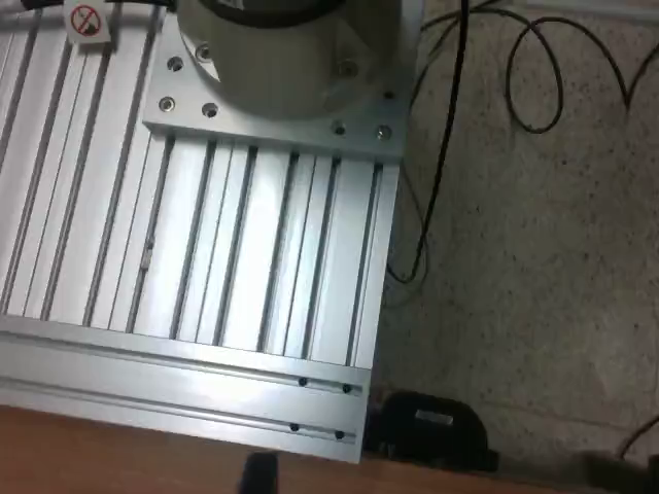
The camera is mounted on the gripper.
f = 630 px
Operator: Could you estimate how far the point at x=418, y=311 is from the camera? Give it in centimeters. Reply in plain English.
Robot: Looking through the camera, the point at x=418, y=311 is about 116.9cm away.
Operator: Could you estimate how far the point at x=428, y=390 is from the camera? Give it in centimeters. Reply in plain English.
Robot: Looking through the camera, the point at x=428, y=390 is about 113.8cm away.
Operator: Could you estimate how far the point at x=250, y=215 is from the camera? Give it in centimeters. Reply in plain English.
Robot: Looking through the camera, the point at x=250, y=215 is about 43.4cm away.
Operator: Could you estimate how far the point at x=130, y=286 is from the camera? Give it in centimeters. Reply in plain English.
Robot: Looking through the camera, the point at x=130, y=286 is about 42.6cm away.
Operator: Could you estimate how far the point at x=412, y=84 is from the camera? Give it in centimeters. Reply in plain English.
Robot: Looking through the camera, the point at x=412, y=84 is about 43.5cm away.
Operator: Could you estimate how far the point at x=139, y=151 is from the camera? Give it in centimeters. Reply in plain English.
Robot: Looking through the camera, the point at x=139, y=151 is about 44.6cm away.
